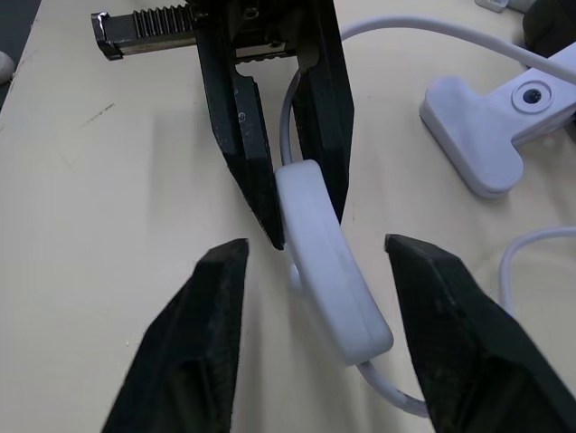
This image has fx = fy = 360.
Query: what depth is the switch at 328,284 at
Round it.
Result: 0.09 metres.
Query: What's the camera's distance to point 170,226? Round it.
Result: 0.16 metres.
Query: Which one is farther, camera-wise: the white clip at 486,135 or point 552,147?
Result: Point 552,147.
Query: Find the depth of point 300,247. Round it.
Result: 0.09 metres.
